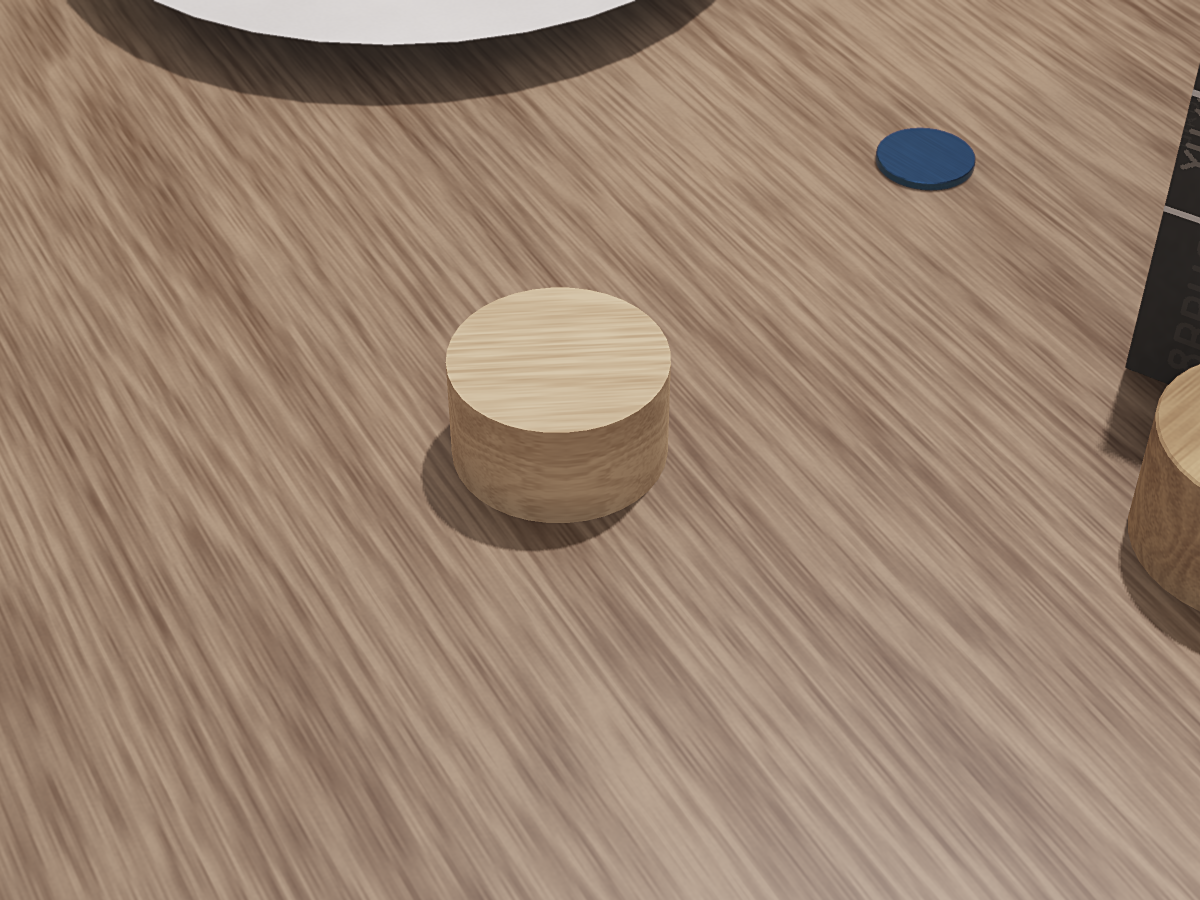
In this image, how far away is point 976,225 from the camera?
1.302 ft

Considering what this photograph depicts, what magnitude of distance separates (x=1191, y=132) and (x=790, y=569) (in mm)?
100

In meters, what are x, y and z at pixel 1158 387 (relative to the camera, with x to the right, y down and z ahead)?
(0.104, -0.012, 0.360)

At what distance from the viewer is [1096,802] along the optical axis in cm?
29.0

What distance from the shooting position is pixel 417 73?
17.28 inches

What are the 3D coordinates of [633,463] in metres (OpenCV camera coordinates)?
(0.006, 0.002, 0.330)

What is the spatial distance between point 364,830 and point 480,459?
7.2 centimetres

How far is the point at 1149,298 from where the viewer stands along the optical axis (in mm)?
351

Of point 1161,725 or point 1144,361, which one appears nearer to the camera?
point 1161,725

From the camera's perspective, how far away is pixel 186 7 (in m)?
0.433

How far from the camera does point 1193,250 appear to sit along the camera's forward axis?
33.9cm

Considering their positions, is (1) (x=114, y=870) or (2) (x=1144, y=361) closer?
(1) (x=114, y=870)

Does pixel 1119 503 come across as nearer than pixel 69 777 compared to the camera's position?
No

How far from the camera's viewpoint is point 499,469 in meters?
0.328

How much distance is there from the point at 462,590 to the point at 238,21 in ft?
0.555

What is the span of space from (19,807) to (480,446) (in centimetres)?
9.4

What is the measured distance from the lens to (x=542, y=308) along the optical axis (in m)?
0.343
